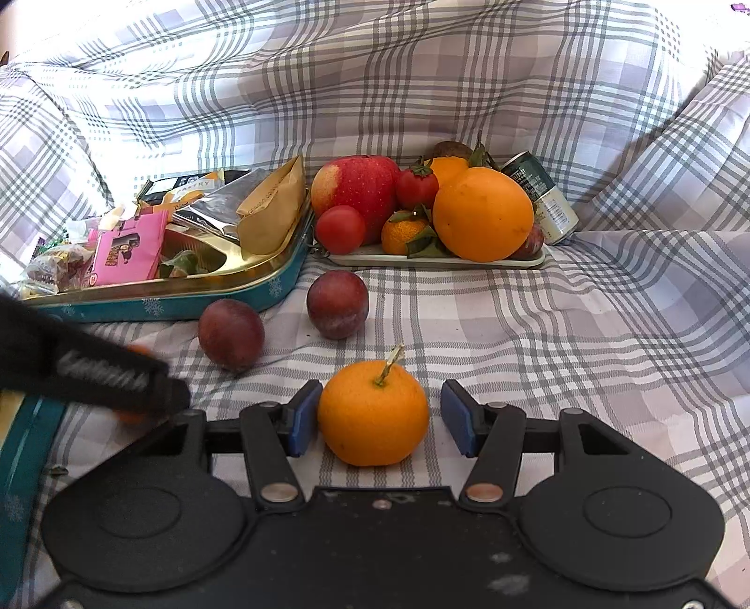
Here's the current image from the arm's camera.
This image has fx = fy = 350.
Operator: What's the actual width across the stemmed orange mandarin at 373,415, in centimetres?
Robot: about 3.9 centimetres
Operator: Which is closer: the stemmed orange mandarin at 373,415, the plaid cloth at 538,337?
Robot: the stemmed orange mandarin
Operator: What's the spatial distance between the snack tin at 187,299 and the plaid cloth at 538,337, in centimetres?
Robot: about 21.2 centimetres
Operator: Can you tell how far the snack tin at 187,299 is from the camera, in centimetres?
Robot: about 18.9 centimetres
